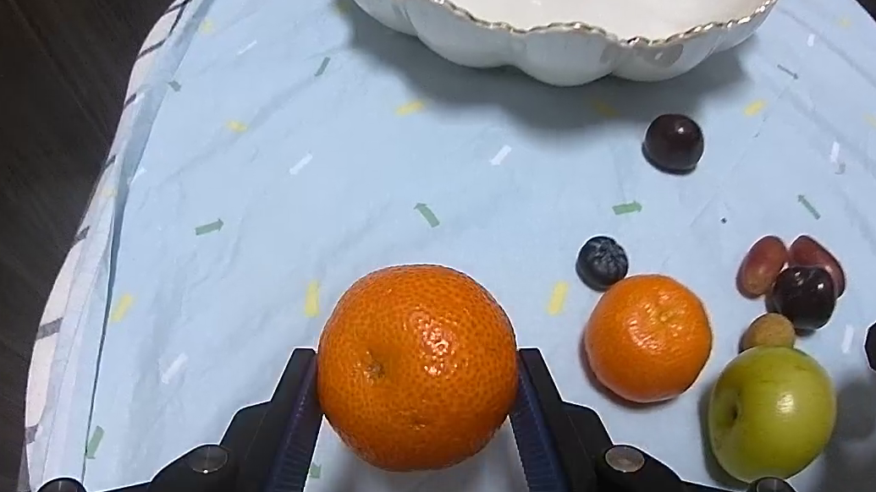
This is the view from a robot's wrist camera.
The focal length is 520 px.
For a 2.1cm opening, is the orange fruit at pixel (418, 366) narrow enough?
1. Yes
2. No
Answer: 2
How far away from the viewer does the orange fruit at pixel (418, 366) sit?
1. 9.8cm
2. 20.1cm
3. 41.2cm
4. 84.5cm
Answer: 1
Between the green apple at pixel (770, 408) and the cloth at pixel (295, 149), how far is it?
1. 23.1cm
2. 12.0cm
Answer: 1
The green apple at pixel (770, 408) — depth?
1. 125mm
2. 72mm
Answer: 1
